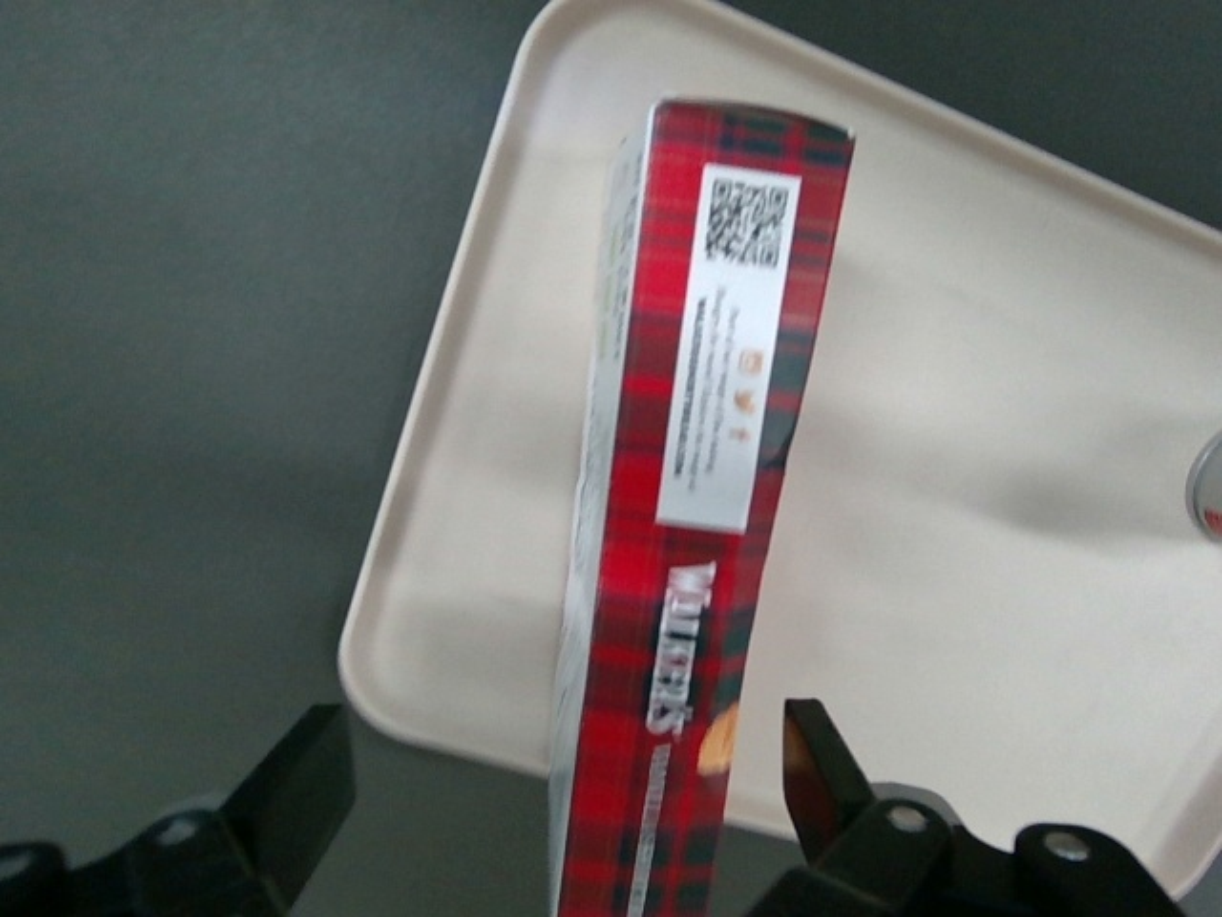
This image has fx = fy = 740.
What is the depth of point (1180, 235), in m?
0.253
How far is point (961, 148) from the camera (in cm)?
24.1
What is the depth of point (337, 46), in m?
0.220
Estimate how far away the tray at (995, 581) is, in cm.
27.9
